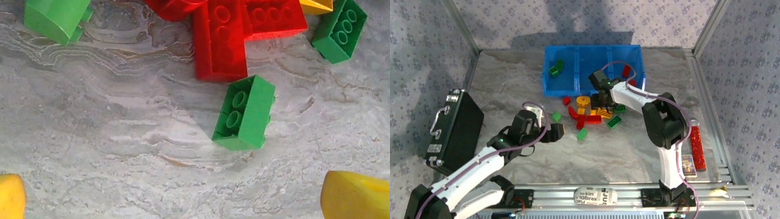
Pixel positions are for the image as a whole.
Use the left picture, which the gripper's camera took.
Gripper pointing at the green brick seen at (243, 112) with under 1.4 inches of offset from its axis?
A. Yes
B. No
B
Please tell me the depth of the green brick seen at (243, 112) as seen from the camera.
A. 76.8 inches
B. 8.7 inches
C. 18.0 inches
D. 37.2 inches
B
